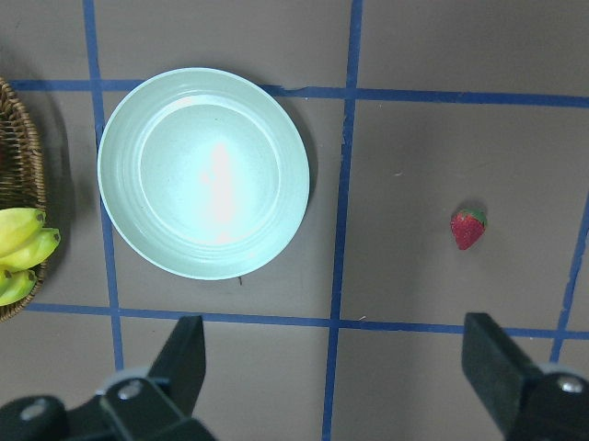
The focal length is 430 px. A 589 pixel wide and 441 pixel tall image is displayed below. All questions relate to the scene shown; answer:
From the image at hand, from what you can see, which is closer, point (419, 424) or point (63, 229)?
point (63, 229)

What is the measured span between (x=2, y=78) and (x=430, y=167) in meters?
0.390

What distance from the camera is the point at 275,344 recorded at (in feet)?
1.551

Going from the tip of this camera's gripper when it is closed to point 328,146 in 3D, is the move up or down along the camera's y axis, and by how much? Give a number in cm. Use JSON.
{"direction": "up", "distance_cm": 10.8}

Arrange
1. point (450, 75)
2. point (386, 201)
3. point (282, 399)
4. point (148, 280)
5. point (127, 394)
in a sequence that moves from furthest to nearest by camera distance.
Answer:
1. point (282, 399)
2. point (148, 280)
3. point (386, 201)
4. point (450, 75)
5. point (127, 394)

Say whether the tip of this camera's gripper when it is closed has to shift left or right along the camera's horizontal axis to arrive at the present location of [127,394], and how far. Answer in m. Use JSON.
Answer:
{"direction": "left", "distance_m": 0.051}

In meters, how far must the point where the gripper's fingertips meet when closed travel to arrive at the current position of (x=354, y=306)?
0.305

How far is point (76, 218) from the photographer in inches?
17.36

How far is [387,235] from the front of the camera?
43.3 cm

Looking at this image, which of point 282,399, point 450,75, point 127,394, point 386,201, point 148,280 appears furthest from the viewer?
point 282,399

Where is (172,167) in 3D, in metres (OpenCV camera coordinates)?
(-0.125, -0.050, 0.416)

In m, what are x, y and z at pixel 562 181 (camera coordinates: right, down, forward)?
(0.250, -0.036, 0.411)

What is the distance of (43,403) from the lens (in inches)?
3.70

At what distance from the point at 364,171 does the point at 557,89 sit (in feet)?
0.613

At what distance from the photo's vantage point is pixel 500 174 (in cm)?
41.1

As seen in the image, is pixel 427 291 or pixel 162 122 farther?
pixel 427 291

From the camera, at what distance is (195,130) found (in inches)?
15.97

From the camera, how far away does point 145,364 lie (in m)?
0.486

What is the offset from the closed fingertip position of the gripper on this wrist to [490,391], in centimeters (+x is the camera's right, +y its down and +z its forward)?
(4.3, 1.1, -3.6)

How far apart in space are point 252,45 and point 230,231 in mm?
177

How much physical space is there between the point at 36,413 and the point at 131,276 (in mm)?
387

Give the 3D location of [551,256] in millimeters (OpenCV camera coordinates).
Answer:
(252, 38, 433)

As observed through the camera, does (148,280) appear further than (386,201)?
Yes

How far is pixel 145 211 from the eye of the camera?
0.425 metres

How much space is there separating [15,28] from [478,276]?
0.503 meters

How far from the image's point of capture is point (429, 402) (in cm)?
48.7

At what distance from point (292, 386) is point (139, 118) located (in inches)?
12.90
